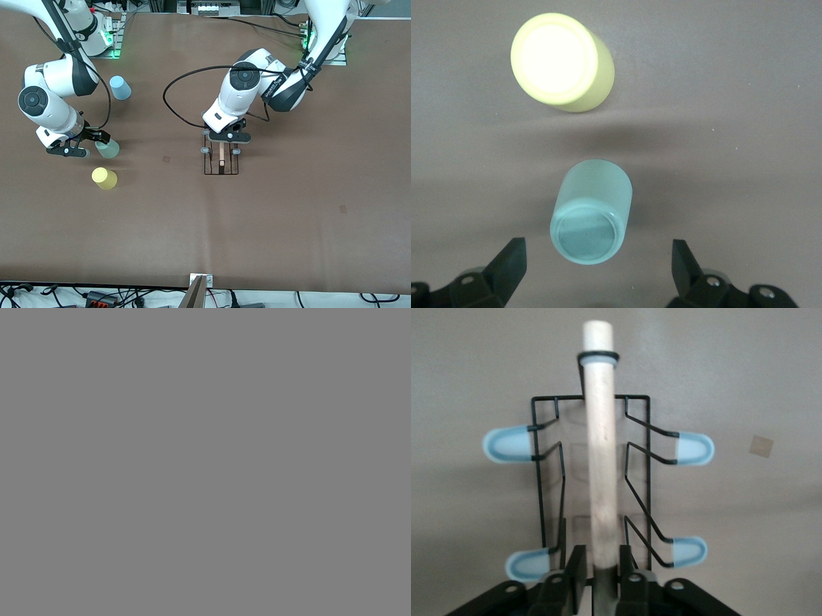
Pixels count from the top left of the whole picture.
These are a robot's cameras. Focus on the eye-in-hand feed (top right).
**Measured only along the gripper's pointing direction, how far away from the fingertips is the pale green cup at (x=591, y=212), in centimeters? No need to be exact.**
Along where the gripper points, the separation between its tips and the pale green cup at (x=591, y=212) is 2 centimeters.

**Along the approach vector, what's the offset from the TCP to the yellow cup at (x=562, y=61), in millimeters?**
For the fingertips to be even with the yellow cup at (x=562, y=61), the arm must advance 8 millimeters.

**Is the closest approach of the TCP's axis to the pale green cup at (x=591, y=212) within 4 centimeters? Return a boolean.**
true

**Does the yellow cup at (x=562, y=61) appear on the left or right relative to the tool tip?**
To bring the tool in line with the yellow cup at (x=562, y=61), nudge it left.

